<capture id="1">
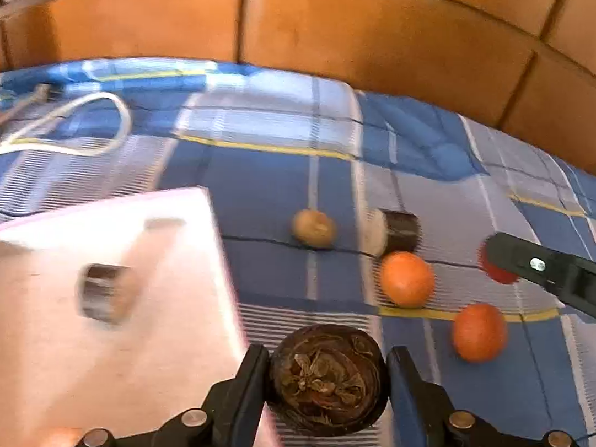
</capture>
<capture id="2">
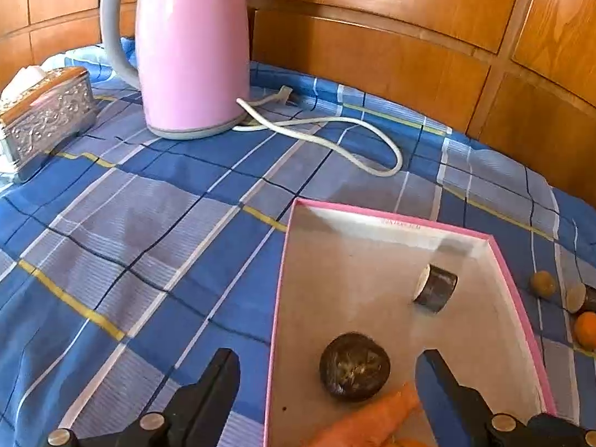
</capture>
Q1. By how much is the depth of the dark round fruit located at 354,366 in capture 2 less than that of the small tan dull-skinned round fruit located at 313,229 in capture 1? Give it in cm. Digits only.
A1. 4.2

